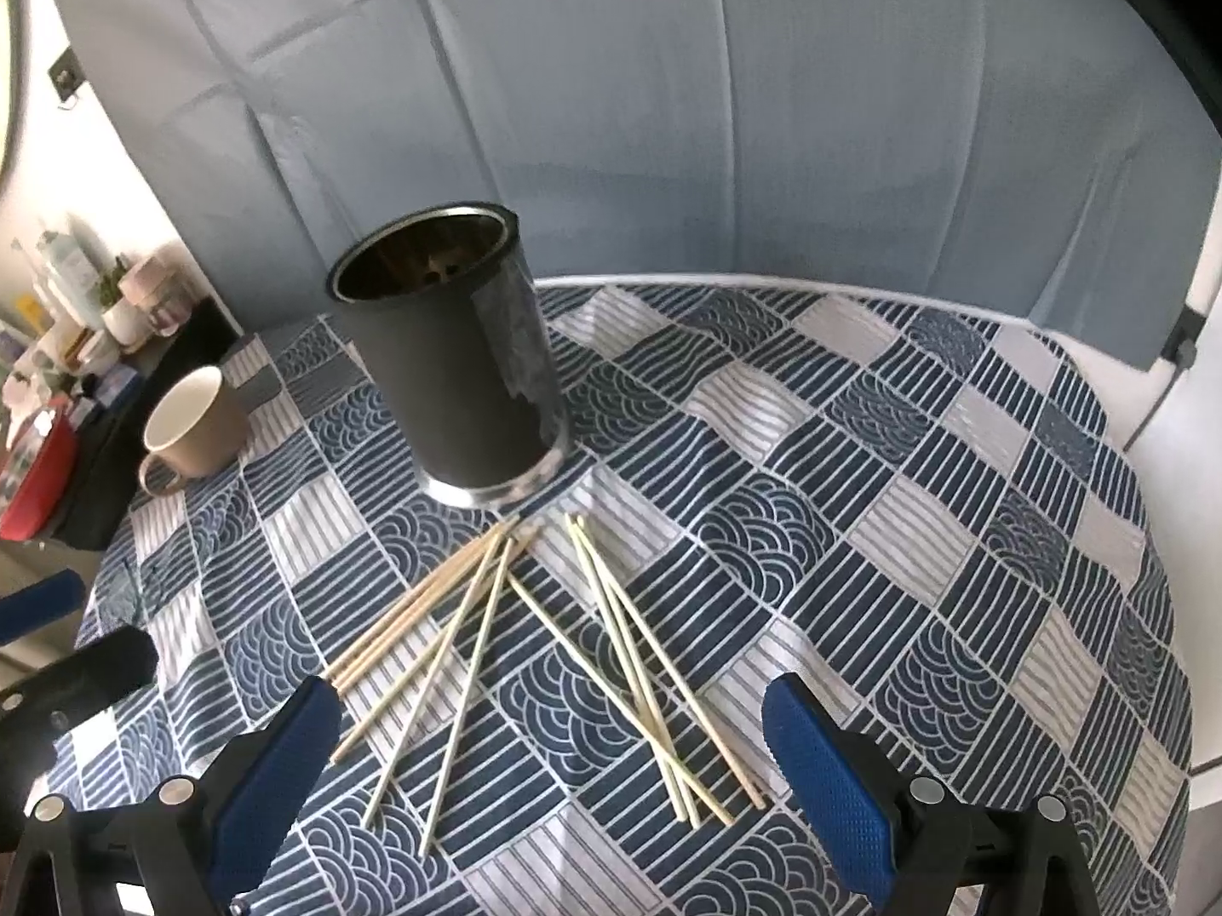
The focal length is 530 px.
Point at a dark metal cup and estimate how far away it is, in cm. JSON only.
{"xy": [434, 300], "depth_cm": 21.9}
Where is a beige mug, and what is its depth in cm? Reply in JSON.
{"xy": [197, 426], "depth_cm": 37.2}
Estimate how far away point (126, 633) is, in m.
0.109
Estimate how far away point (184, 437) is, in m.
0.366
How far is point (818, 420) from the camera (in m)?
0.333
